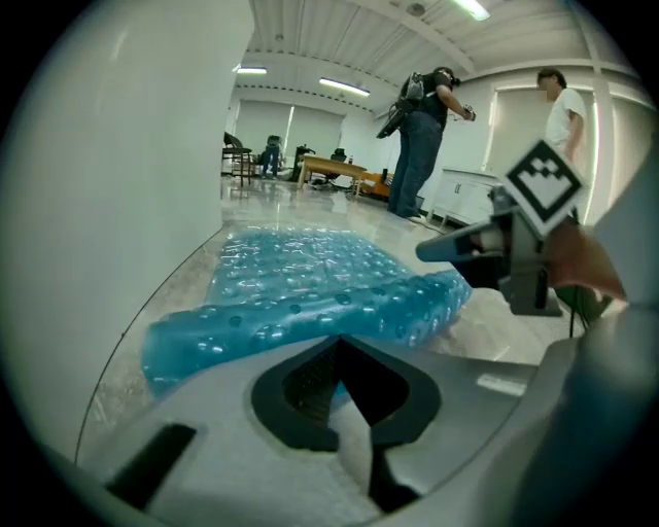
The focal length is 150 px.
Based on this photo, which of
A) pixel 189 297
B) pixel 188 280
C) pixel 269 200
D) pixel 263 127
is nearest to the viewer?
pixel 189 297

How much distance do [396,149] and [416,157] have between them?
3.032 metres

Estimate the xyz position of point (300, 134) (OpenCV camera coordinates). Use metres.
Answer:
(-1.021, -3.878, 3.917)

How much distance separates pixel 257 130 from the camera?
11.606ft

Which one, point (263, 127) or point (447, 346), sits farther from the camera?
point (263, 127)

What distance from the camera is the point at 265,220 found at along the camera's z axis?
1.599 ft

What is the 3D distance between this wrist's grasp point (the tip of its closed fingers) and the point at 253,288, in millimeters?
158

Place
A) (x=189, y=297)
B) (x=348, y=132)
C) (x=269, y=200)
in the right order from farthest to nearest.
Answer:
(x=348, y=132) > (x=269, y=200) > (x=189, y=297)

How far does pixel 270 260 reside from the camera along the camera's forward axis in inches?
11.08

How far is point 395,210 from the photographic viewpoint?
4.692 feet

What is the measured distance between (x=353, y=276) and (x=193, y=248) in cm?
32.3

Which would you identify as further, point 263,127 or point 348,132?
point 348,132

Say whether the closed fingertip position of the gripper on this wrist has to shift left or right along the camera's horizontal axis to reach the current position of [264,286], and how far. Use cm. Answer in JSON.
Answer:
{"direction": "left", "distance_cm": 11.1}

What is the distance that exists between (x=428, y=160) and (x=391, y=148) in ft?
10.675

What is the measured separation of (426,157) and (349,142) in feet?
13.913

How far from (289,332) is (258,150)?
5.512 m

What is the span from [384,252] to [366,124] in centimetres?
568.8

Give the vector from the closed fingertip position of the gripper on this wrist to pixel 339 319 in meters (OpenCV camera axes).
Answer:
(-0.004, -0.008, 0.008)

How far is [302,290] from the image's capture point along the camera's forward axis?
8.88 inches

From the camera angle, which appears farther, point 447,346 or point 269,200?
point 269,200

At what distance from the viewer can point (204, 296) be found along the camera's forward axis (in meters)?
0.171

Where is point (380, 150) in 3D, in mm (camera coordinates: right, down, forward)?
(1368, -3262, 3921)

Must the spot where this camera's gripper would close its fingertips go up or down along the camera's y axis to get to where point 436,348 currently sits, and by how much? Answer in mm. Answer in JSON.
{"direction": "down", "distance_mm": 61}

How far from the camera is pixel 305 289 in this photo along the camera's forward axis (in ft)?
0.748

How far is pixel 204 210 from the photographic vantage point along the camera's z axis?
10.95 inches

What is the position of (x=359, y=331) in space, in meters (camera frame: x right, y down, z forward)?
(0.021, 0.057, 0.119)

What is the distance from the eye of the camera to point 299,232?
445 millimetres
